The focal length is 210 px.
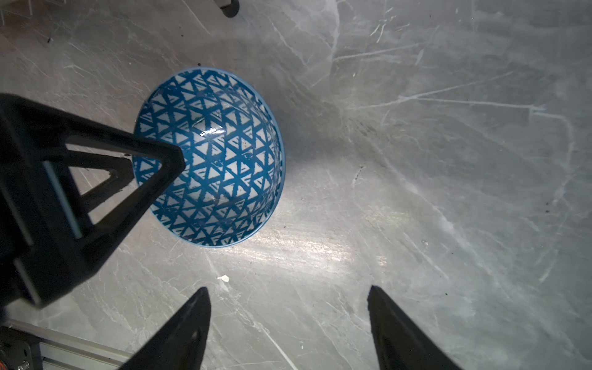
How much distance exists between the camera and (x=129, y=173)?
0.163 meters

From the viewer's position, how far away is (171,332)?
68 millimetres

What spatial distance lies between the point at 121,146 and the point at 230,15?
0.482 feet

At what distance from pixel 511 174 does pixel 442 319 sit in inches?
5.02

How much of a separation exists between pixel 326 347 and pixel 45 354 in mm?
403

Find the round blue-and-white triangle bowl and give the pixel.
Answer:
(224, 167)

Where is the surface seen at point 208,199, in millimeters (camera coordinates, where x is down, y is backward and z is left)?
(16, -185, 72)

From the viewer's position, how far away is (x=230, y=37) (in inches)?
7.30

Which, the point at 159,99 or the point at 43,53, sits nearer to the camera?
the point at 159,99

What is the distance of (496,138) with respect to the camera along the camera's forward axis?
0.158 metres

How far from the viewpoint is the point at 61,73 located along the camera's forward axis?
22.5 cm

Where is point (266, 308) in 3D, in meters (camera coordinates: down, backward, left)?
(0.126, -0.217, 0.024)

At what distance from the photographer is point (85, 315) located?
0.887 ft

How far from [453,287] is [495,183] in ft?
0.289

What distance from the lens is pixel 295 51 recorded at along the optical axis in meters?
0.177

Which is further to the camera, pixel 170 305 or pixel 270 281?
pixel 170 305

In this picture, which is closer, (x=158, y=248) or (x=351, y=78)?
(x=351, y=78)

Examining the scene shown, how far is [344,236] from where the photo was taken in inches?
7.51
